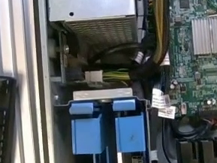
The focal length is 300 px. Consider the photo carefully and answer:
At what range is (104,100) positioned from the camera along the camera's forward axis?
0.749 feet

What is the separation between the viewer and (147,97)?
0.308 metres

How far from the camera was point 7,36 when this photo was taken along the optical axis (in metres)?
0.406

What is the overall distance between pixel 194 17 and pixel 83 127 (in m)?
0.213

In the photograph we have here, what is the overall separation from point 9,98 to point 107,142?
178 mm

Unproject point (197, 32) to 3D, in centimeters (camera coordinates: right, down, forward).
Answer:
(10.7, -5.8, 34.7)

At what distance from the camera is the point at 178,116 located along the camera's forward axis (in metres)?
0.351

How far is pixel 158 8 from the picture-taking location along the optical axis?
27.9 cm

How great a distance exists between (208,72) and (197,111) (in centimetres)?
4.9

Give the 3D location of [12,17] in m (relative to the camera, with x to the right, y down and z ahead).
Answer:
(-0.125, -0.083, 0.407)

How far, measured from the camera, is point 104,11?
0.217 metres

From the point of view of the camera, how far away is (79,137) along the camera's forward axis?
0.223m

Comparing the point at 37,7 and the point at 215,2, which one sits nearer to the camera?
the point at 37,7

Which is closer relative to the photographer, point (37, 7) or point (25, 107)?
point (37, 7)

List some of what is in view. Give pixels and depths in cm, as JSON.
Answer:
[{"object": "disk", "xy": [87, 136], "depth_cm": 22.3}]

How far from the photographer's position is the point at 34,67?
1.309 feet

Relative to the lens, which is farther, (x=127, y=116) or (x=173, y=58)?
(x=173, y=58)

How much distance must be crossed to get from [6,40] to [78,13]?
0.217 meters
